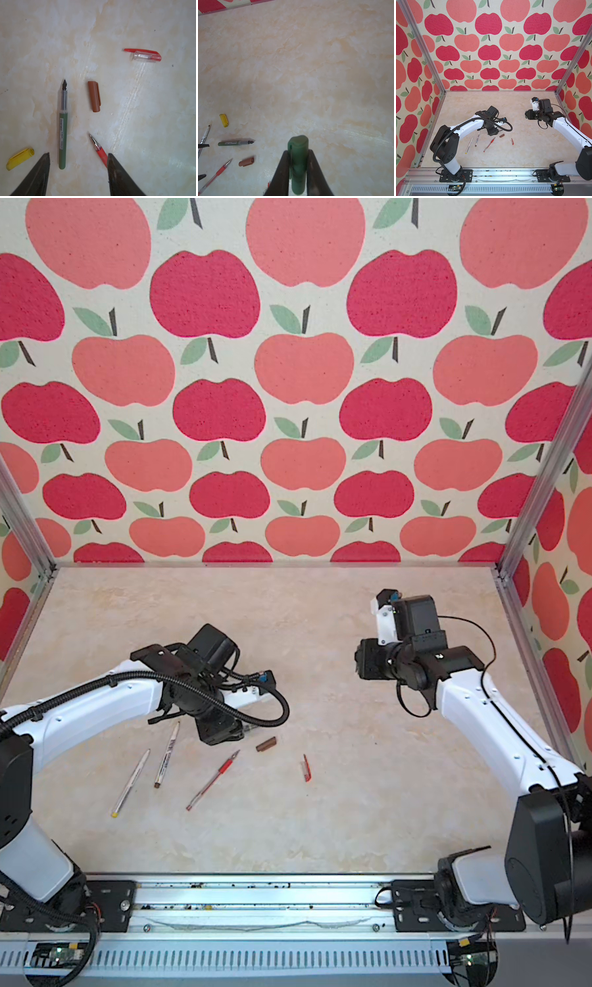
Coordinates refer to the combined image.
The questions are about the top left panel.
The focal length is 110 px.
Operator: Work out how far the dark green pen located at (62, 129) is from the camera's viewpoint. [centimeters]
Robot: 15.3 cm
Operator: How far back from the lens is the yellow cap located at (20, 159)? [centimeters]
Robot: 14.4 cm
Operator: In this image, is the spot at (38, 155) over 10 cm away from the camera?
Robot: Yes
